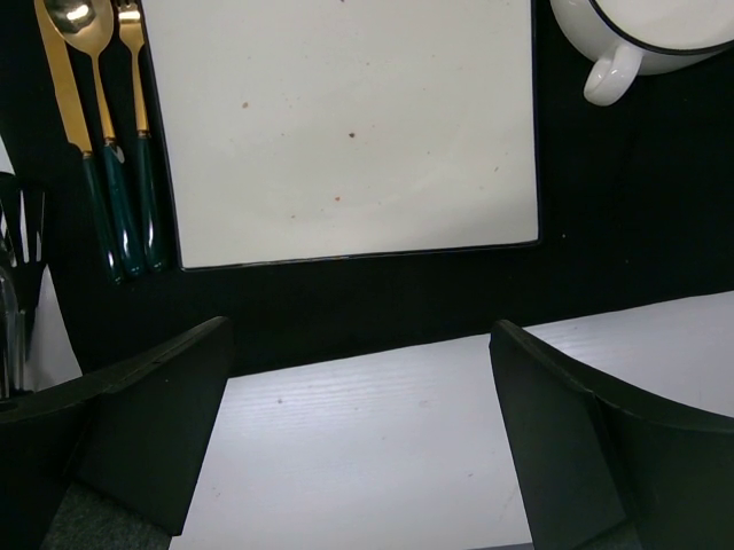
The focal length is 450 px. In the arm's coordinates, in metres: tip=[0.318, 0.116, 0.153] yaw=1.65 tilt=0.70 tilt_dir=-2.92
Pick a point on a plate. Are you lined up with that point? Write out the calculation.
Plate: pixel (344, 126)
Spot straight below the gripper: (396, 266)
Gap right in the picture ≈ -0.029 m
Gap up in the picture ≈ 0.082 m
Picture right, in the arm's axes = (cos(yaw), sin(yaw)) = (cos(1.65), sin(1.65)) = (-0.079, 0.997)
Picture up, in the arm's axes = (-sin(yaw), cos(yaw)) = (-0.997, -0.079)
Move = gap right × picture right + gap up × picture up = -0.029 × (-0.079, 0.997) + 0.082 × (-0.997, -0.079) = (-0.079, -0.035) m
Goal = tip + move = (0.318, 0.116) + (-0.079, -0.035) = (0.239, 0.081) m
Distance to move = √((-0.079)² + (-0.035)²) = 0.086 m
Lined up (within 0.02 m)? 0.086 ≥ 0.02, so no
